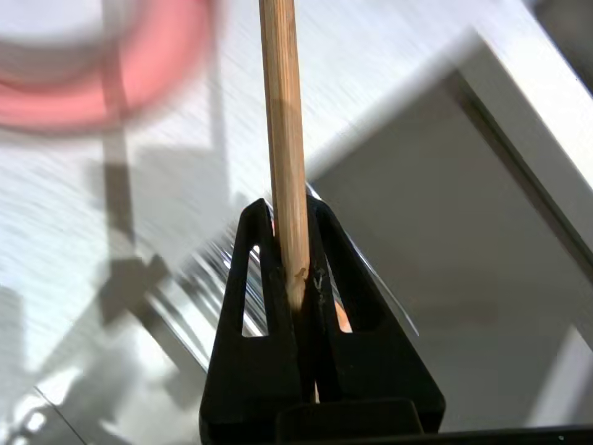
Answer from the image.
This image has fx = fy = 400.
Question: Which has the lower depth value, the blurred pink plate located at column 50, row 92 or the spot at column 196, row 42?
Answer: The blurred pink plate located at column 50, row 92

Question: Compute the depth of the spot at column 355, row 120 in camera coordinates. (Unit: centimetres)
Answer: Approx. 28.2 cm

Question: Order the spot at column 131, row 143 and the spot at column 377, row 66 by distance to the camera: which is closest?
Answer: The spot at column 131, row 143

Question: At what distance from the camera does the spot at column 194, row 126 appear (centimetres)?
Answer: Approx. 23.3 cm

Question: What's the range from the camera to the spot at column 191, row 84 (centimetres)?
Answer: Approx. 23.8 cm

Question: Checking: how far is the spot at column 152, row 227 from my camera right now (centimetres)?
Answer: Approx. 21.3 cm

